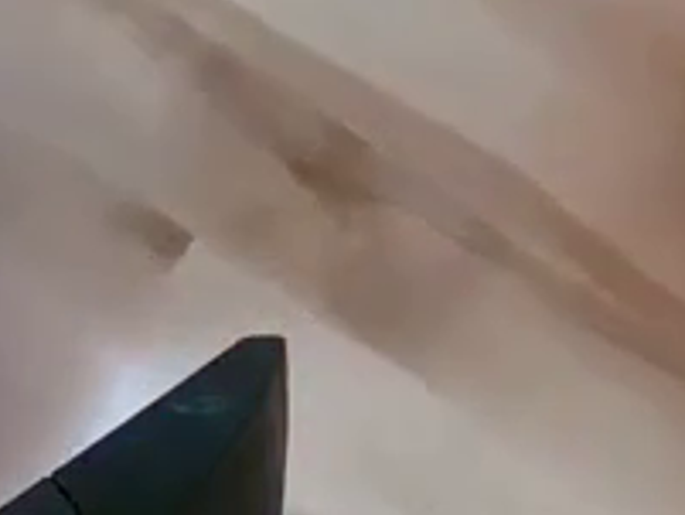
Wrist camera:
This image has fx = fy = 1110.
The camera is separated from the spot at (632, 448) by 291 mm.
The camera is separated from the spot at (577, 97) by 286 mm.
The camera is separated from the spot at (638, 69) by 287 mm.
The camera is separated from the spot at (294, 417) by 286 mm.
The camera is separated from the spot at (311, 49) by 283 mm.
The camera is separated from the spot at (83, 257) by 282 mm.
From the lens, the spot at (502, 240) is about 287 mm away.
